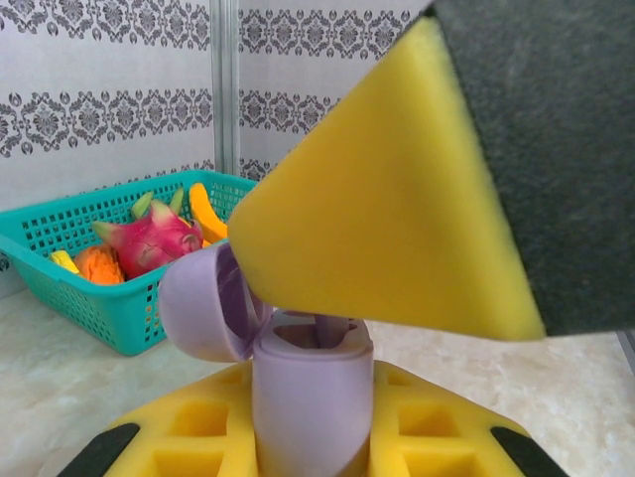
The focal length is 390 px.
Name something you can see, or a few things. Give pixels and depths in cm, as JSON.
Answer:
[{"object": "open case", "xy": [313, 397], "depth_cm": 5.6}]

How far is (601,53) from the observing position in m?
0.04

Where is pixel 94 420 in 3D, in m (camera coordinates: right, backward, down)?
(-0.184, -0.328, 0.152)

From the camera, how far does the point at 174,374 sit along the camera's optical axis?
15.07 inches

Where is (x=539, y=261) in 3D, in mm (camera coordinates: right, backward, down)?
(24, -40, 2)

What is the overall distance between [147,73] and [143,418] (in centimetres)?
65.0

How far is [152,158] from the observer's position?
64.7 cm

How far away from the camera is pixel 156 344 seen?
1.381 ft

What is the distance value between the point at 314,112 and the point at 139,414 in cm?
68.9

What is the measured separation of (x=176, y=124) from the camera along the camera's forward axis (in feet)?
2.23

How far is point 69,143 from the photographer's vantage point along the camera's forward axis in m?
0.52

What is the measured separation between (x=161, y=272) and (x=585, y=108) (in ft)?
1.18

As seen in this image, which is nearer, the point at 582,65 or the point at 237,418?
the point at 582,65

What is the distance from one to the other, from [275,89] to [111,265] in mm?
437

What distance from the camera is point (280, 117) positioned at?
0.73 meters

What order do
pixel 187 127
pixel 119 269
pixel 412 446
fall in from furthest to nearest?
pixel 187 127 > pixel 119 269 > pixel 412 446

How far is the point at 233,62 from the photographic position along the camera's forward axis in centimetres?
72.1

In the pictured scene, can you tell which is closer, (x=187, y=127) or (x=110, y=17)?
(x=110, y=17)
